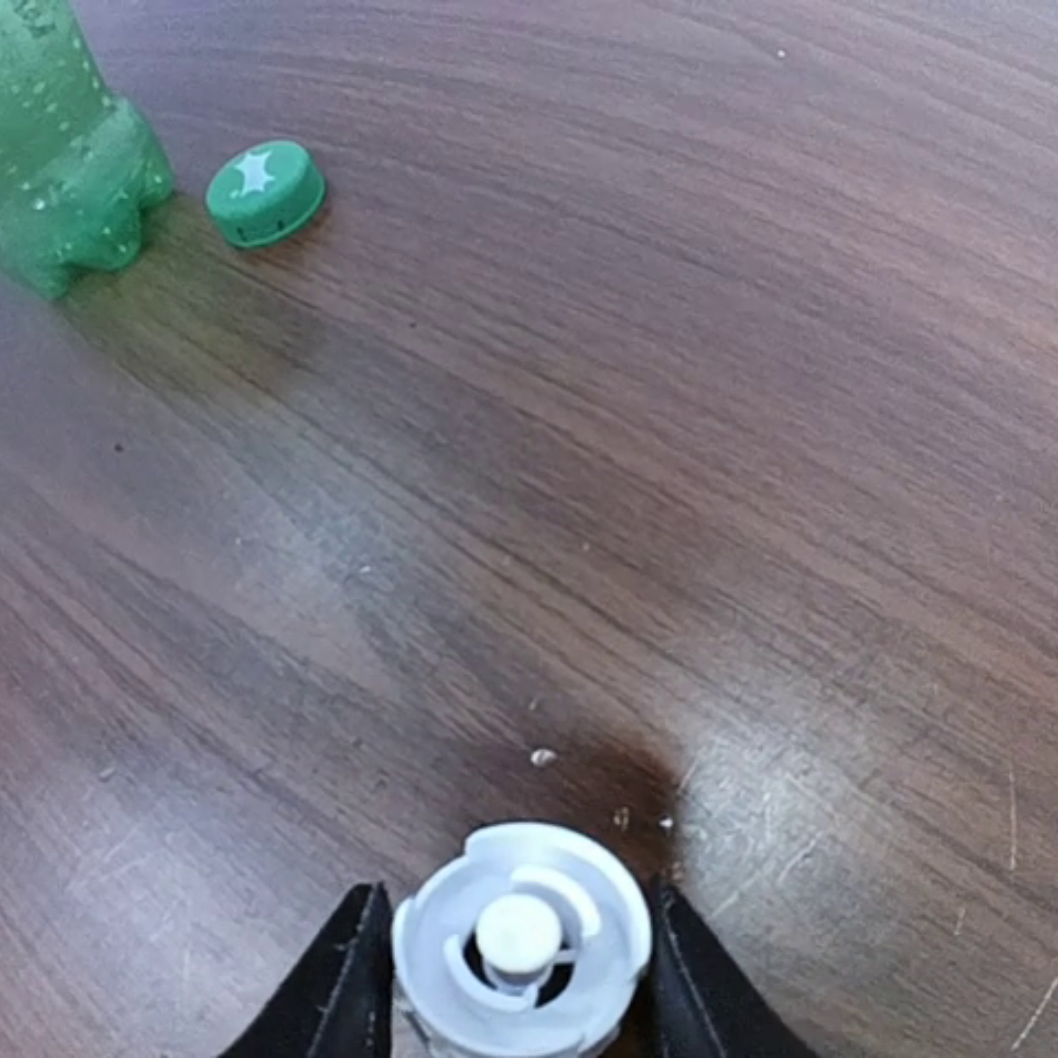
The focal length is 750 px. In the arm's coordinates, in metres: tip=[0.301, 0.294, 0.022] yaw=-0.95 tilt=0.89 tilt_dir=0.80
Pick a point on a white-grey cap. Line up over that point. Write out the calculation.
White-grey cap: pixel (521, 946)
Going straight down, the gripper lands at: (511, 924)
Gap right in the image ≈ 0.005 m
Gap up in the image ≈ -0.001 m
Image right, in the arm's axes = (cos(yaw), sin(yaw)) = (cos(-0.95), sin(-0.95)) = (0.582, -0.813)
Image up, in the arm's axes = (-sin(yaw), cos(yaw)) = (0.813, 0.582)
Move = gap right × image right + gap up × image up = 0.005 × (0.582, -0.813) + (-0.001) × (0.813, 0.582) = (0.002, -0.005) m
New position = tip + move = (0.301, 0.294) + (0.002, -0.005) = (0.303, 0.289) m
Length of the move = √(0.002² + (-0.005)²) = 0.005 m
Lined up to begin with (within 0.02 m)? 0.005 < 0.02, so yes
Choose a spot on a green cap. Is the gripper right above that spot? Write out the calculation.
Green cap: pixel (267, 188)
Going straight down, the gripper lands at: (511, 924)
Gap right in the image ≈ -0.058 m
Gap up in the image ≈ 0.157 m
Image right, in the arm's axes = (cos(yaw), sin(yaw)) = (cos(-0.95), sin(-0.95)) = (0.582, -0.813)
Image up, in the arm's axes = (-sin(yaw), cos(yaw)) = (0.813, 0.582)
Move = gap right × image right + gap up × image up = -0.058 × (0.582, -0.813) + 0.157 × (0.813, 0.582) = (0.094, 0.139) m
New position = tip + move = (0.301, 0.294) + (0.094, 0.139) = (0.395, 0.433) m
Length of the move = √(0.094² + 0.139²) = 0.168 m
Lined up (within 0.02 m)? 0.168 ≥ 0.02, so no
